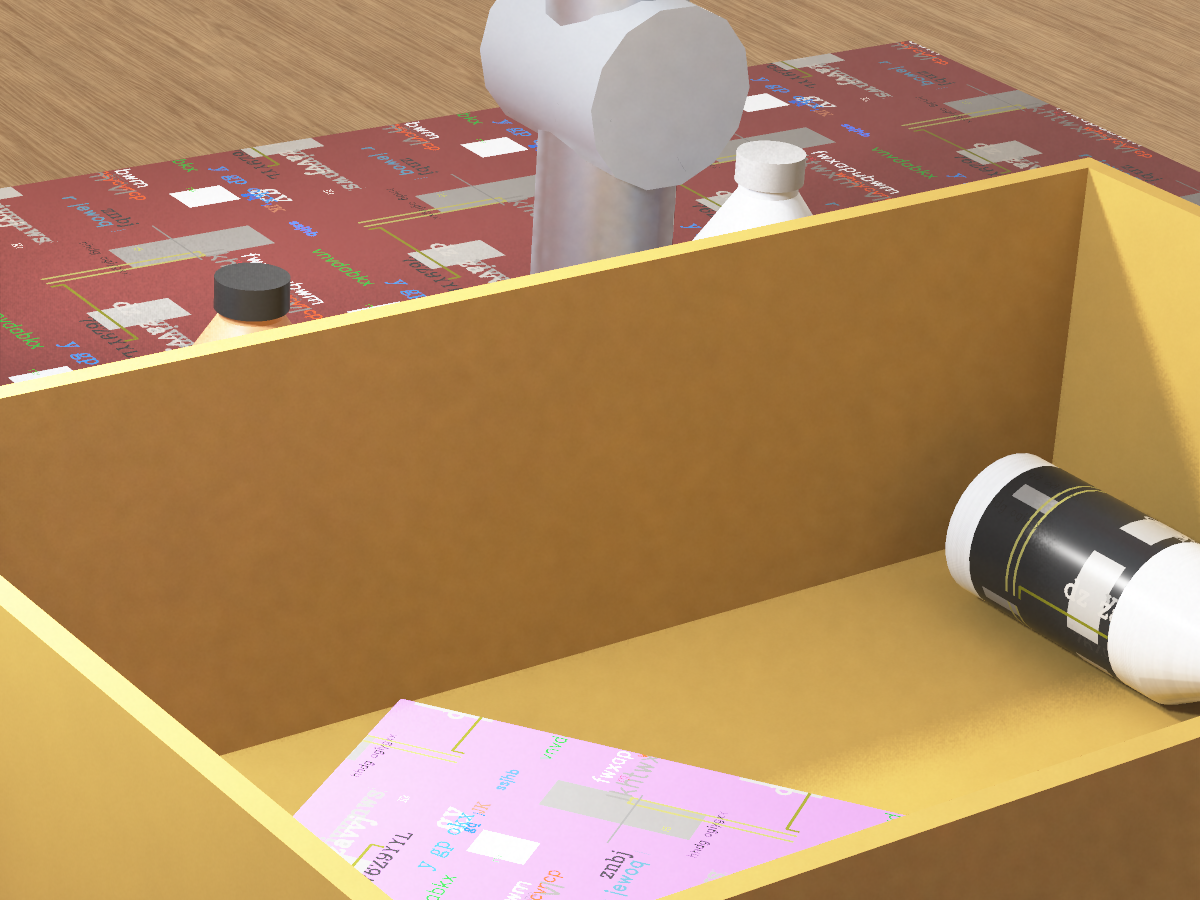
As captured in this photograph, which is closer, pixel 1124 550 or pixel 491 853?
pixel 491 853

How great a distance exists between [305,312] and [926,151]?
44.5 centimetres

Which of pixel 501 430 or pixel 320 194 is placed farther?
pixel 320 194

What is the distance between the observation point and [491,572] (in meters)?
1.415

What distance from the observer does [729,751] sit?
139.3cm

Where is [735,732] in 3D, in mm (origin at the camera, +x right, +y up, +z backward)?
(53, -110, -1407)

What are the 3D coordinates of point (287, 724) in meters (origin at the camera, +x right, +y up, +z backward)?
(-0.120, -0.105, -1.381)

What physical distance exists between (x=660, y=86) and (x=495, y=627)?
0.292 meters

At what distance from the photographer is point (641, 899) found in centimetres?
117.8

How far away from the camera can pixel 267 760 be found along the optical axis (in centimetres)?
136.5

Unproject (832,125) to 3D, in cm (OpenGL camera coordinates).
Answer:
(13.5, 18.8, -209.1)

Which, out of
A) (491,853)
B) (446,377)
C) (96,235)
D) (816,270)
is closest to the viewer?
(491,853)

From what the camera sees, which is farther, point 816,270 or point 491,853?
point 816,270

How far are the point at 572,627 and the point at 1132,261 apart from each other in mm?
290

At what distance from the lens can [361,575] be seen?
54.14 inches

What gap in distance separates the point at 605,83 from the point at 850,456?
20.2 centimetres

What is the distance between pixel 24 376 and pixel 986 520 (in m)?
0.479

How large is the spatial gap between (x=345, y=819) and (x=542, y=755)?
0.083m

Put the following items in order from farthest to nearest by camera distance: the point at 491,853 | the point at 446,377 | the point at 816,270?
the point at 816,270 > the point at 446,377 > the point at 491,853

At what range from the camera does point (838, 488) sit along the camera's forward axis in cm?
151.6

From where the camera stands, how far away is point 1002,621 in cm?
151.0

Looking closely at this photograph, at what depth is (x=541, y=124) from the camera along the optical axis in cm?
162.7

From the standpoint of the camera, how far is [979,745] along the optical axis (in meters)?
1.410
